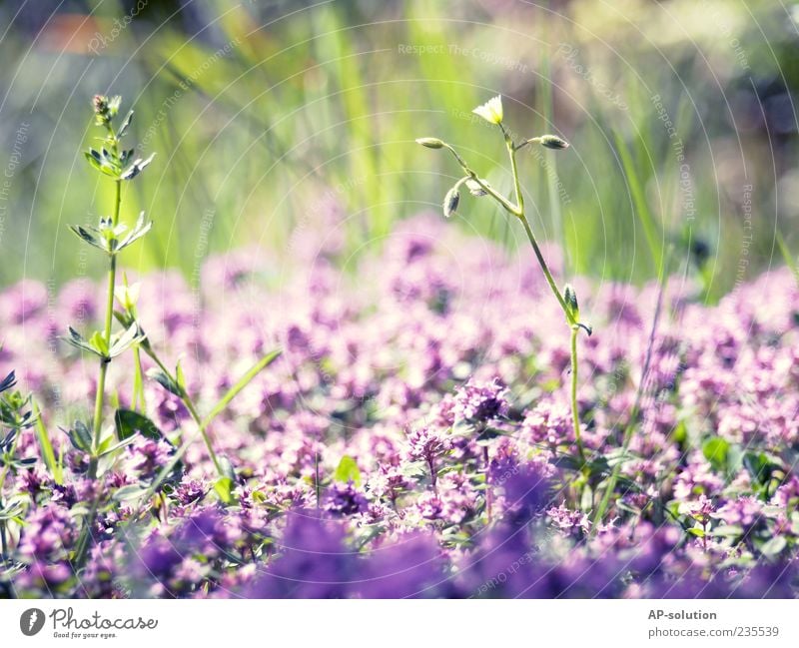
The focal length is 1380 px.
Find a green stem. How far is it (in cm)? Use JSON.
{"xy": [553, 288], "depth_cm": 39.2}
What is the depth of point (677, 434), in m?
0.450
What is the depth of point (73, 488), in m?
0.397
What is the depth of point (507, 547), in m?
0.384
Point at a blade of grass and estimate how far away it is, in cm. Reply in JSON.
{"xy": [637, 399], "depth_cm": 42.3}
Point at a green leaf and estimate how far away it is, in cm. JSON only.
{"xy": [241, 385], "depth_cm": 40.7}
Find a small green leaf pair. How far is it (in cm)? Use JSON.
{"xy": [112, 234], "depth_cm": 39.8}
